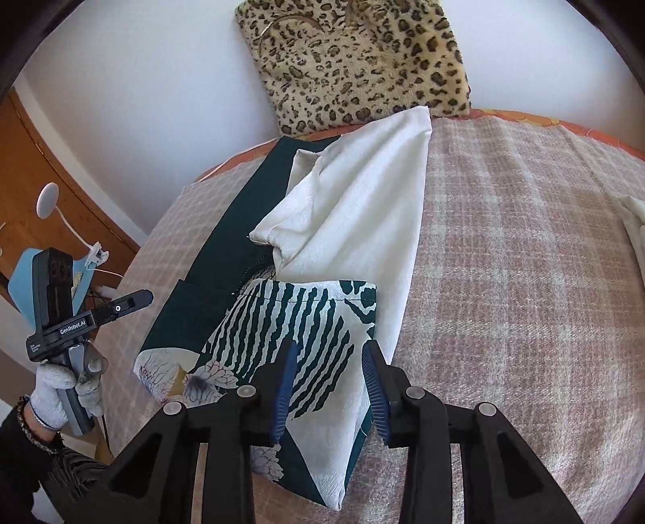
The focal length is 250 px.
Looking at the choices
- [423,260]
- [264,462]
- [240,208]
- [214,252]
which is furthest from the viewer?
[240,208]

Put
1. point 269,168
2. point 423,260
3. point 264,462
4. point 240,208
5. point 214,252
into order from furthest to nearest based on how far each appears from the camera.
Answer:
point 269,168 → point 240,208 → point 214,252 → point 423,260 → point 264,462

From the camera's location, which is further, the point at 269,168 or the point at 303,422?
the point at 269,168

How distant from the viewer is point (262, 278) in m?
0.211

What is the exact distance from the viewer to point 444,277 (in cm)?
16.2

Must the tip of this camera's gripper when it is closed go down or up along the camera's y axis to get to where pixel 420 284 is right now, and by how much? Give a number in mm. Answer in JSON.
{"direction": "up", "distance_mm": 33}

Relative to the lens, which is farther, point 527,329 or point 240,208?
point 240,208

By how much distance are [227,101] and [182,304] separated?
53.8cm

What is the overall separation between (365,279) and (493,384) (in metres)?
0.116

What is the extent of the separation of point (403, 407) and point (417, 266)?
12.3 cm

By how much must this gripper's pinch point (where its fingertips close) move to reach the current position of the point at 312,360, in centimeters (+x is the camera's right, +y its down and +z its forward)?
(-0.9, 1.6, 2.6)

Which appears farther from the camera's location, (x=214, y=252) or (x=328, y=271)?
(x=214, y=252)

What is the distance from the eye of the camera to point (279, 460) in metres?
0.112

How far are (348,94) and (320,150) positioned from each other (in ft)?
0.413

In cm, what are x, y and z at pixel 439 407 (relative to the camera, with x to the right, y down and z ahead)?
(3.8, 4.2, 6.8)

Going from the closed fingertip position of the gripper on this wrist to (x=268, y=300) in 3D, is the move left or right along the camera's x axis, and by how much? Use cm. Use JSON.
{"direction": "left", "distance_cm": 4.2}

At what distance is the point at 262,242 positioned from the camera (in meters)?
0.207

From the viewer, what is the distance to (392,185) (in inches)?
8.83

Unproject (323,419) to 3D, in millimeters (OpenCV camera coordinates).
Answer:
(-1, 82, 128)

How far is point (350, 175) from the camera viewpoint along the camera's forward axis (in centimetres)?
24.8

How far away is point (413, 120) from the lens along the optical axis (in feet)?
0.831

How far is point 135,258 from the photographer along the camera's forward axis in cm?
48.9

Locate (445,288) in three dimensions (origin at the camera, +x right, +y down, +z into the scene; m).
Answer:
(0.084, 0.007, 0.158)

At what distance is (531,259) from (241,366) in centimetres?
23.0

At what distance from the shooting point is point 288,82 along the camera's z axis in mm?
350

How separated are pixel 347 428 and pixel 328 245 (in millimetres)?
136

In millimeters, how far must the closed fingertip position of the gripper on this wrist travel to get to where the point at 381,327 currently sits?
43
